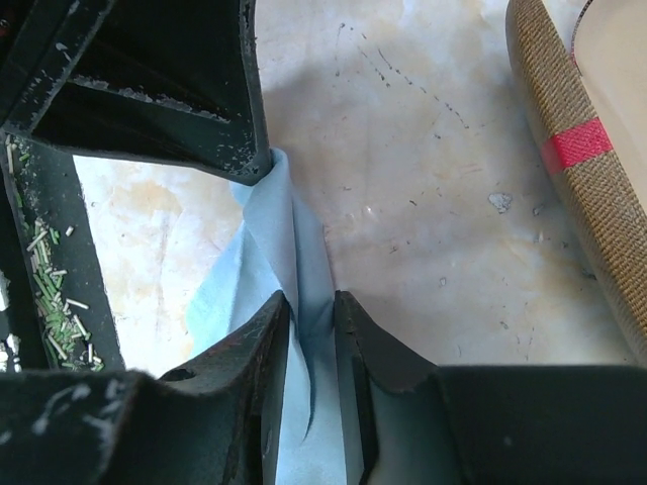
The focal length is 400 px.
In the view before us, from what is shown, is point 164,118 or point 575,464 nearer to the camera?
point 575,464

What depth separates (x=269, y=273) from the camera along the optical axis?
0.155 meters

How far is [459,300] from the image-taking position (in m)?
0.154

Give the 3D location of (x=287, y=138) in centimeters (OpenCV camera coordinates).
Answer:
(-1.5, -4.4, 16.3)

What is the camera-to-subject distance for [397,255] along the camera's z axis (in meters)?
0.157

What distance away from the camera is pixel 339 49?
0.538 feet

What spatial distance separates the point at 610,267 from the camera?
10.4 centimetres

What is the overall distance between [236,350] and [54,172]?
156 mm

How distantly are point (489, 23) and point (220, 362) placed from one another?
16.5 centimetres

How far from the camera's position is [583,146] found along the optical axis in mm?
103

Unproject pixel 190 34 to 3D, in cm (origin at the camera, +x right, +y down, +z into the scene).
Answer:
(-3.2, -5.1, 9.5)

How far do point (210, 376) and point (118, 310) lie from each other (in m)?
0.110

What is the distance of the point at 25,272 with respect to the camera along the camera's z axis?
179 millimetres

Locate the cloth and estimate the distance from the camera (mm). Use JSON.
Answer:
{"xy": [293, 233], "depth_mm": 149}

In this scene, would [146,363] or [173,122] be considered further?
[146,363]

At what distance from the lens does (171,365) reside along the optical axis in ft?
0.524

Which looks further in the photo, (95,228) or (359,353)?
(95,228)

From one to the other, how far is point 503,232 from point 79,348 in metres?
0.191
